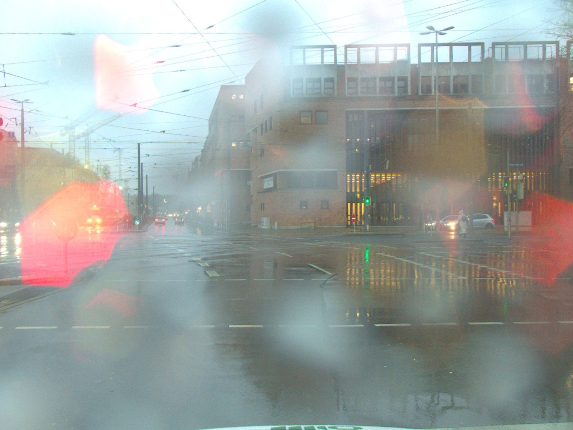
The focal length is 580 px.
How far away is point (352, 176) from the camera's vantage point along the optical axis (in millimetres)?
66885

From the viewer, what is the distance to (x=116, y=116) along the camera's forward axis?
11088 mm

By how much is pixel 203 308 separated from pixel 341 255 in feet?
189

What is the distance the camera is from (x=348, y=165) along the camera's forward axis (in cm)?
6710

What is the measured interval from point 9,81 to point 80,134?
148 centimetres

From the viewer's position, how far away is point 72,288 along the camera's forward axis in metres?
12.1

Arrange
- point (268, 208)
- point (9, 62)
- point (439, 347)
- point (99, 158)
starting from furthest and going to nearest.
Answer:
point (268, 208), point (439, 347), point (99, 158), point (9, 62)

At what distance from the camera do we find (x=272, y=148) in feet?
230

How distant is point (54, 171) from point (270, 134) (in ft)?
201

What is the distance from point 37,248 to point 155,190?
47.3m

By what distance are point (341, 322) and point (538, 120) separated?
143ft

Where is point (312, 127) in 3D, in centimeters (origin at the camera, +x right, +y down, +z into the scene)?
(302, -957, 6664)

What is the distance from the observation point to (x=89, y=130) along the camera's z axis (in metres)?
11.0

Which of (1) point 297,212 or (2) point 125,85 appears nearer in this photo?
(2) point 125,85

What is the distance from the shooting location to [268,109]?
72.0 m

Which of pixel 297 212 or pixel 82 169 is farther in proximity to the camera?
pixel 297 212

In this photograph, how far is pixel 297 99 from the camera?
67.9m

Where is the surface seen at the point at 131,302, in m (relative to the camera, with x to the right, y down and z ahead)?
(-2.70, 1.46, 10.07)

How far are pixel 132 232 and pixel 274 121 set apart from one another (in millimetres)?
22017

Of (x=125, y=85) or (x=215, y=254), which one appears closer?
(x=125, y=85)

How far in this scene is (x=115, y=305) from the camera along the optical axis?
967 cm

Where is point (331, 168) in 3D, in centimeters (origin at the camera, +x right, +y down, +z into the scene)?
(522, -505, 6660)

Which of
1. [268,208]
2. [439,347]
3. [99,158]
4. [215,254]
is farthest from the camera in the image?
[215,254]
